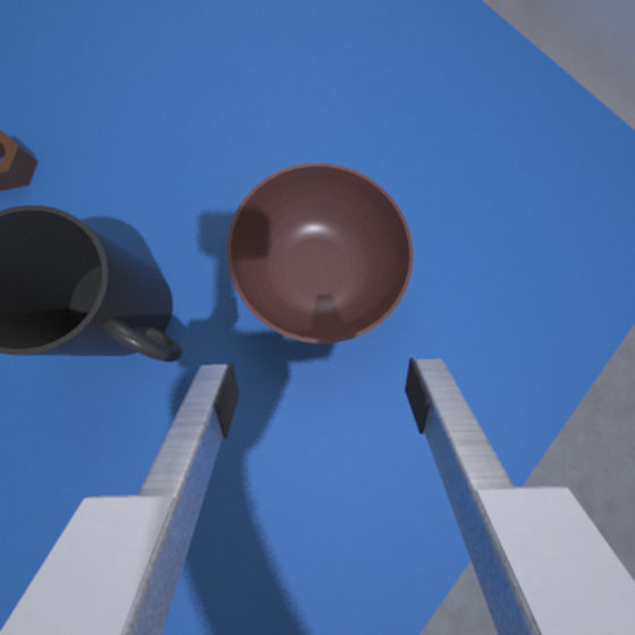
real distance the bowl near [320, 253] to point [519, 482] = 26.3 cm.
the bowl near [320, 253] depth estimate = 27.6 cm.
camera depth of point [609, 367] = 102.7 cm.
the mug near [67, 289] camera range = 24.7 cm.
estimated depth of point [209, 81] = 29.3 cm.
